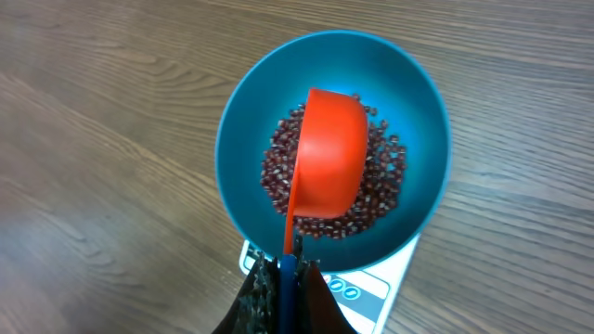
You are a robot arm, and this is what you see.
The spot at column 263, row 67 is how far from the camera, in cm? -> approximately 23.2 cm
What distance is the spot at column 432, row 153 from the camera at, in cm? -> approximately 20.6 cm
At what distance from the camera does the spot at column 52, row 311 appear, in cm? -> approximately 45.3 cm
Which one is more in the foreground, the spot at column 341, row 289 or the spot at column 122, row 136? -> the spot at column 341, row 289
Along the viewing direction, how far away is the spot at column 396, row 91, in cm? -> approximately 23.3 cm
